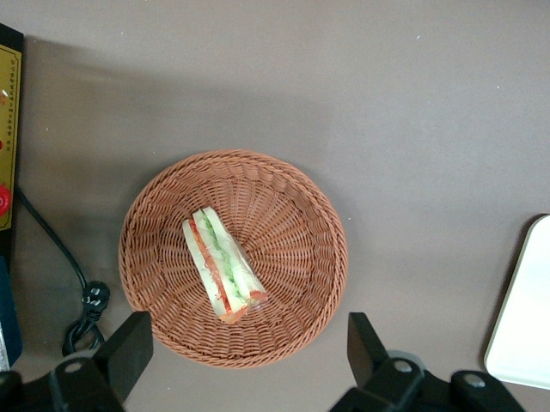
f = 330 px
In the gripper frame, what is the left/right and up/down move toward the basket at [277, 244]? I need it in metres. You'd move 0.014 m right and 0.045 m down.
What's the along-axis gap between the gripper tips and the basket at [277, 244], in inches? Approx. 11.8 in.
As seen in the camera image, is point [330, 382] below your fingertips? Yes.
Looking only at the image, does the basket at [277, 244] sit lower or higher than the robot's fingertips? In the image, the basket at [277, 244] appears higher than the robot's fingertips.
